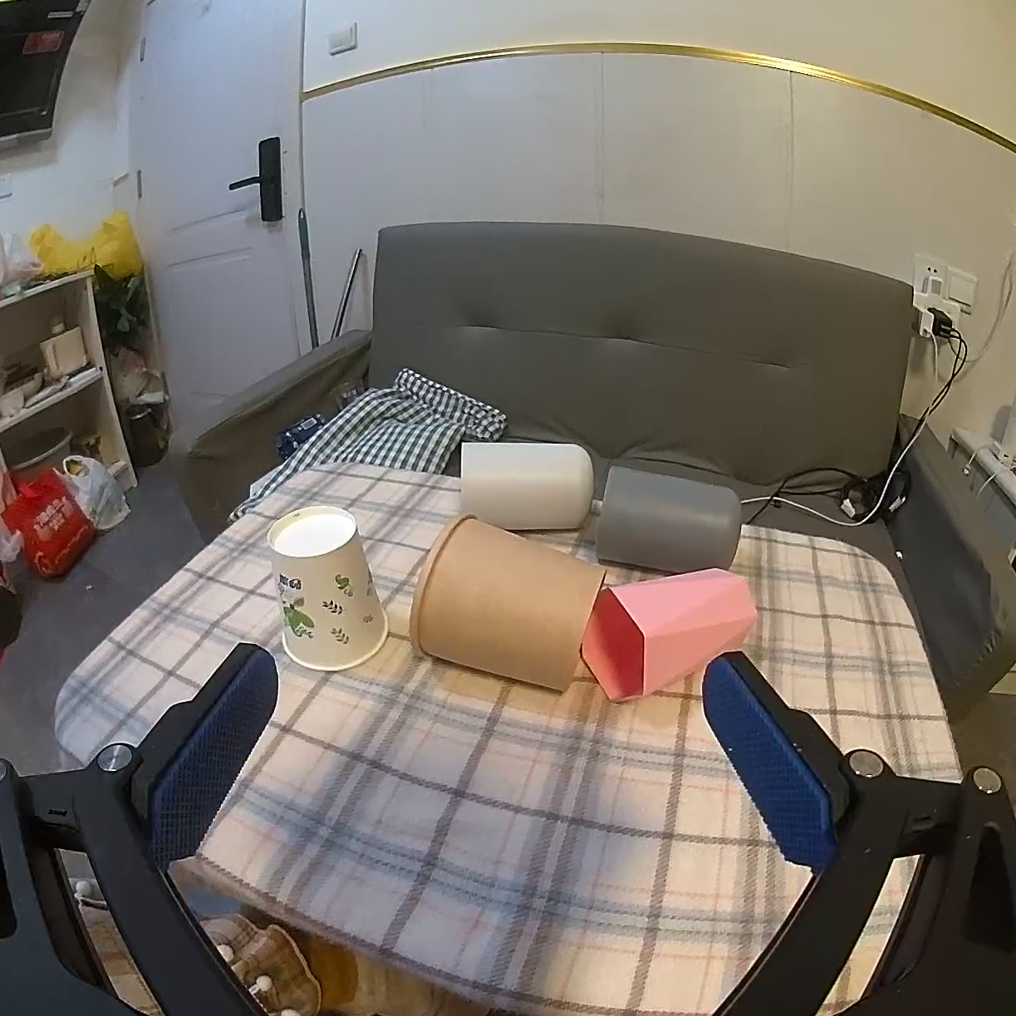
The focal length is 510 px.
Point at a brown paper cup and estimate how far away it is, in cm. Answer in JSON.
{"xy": [499, 602], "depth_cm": 25.4}
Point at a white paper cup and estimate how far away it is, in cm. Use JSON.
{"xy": [333, 613], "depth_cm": 27.9}
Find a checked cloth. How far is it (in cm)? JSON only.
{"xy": [541, 853], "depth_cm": 19.6}
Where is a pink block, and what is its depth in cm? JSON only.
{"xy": [647, 632], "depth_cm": 24.3}
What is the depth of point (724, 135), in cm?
75.5
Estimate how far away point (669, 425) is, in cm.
95.7
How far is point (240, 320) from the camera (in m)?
1.445
